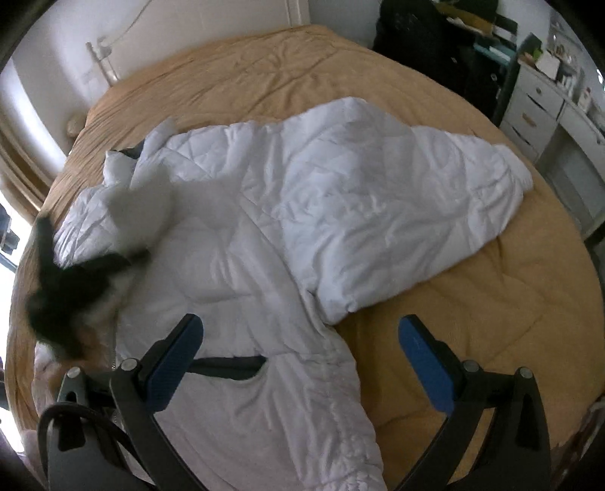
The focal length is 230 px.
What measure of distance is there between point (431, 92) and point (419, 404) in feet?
2.175

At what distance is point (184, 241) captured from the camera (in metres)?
0.264

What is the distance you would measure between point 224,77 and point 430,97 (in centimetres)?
63.2

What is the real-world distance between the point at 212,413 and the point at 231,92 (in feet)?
2.222

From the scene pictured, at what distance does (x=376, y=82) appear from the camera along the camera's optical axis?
467 mm

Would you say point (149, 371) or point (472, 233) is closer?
point (149, 371)

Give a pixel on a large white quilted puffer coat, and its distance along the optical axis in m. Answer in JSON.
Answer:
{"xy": [287, 211], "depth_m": 0.245}

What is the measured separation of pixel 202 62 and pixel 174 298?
1.120m

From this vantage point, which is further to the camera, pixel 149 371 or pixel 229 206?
pixel 229 206

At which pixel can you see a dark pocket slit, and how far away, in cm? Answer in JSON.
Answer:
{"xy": [226, 366], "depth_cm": 18.9}

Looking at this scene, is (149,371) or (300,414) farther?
(300,414)

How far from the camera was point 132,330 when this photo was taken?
0.673 ft

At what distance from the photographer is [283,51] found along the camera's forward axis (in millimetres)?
659

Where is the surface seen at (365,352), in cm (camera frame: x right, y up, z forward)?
(6.4, -10.2, 20.4)

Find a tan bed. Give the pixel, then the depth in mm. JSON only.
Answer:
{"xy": [472, 302], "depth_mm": 211}

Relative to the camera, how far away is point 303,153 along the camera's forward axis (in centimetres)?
27.0

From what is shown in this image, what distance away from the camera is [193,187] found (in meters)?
0.303

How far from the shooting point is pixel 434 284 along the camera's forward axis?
0.742 ft

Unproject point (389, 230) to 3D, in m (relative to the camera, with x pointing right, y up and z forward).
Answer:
(0.086, 0.018, 0.210)

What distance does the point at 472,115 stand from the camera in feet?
1.203
